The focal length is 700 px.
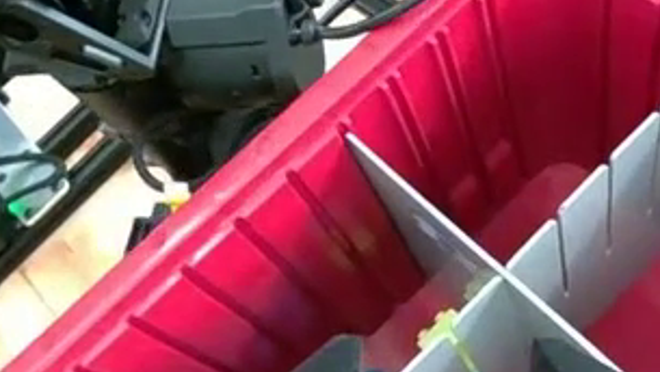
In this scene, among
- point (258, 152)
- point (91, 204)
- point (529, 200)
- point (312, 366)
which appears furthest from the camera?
point (91, 204)

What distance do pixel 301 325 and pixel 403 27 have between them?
0.169 meters

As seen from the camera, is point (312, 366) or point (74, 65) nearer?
point (312, 366)

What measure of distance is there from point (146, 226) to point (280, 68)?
0.192 m

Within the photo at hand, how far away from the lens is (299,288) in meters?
0.361

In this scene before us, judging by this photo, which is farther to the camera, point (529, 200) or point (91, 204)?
point (91, 204)

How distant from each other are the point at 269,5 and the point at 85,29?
0.261 ft

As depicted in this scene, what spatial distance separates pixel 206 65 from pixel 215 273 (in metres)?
0.101

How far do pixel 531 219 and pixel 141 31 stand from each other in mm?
255

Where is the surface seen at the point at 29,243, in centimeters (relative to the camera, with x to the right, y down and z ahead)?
(-25.2, 5.0, 60.8)

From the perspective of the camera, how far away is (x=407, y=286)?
428mm

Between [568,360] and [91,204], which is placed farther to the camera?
[91,204]

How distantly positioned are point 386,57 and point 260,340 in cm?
16.1

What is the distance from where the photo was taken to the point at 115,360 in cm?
30.7

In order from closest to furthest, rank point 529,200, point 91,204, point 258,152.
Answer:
point 258,152 < point 529,200 < point 91,204

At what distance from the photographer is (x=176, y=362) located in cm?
33.5

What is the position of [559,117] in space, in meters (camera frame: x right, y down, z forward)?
(0.131, -0.039, 0.395)

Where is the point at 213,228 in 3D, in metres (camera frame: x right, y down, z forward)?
(-0.050, 0.019, 0.306)

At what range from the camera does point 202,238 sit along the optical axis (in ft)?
1.002

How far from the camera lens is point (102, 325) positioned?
297 millimetres

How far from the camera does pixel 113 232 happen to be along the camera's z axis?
59.4 cm

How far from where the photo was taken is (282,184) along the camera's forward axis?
1.022 ft

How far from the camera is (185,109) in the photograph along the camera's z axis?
38.1cm
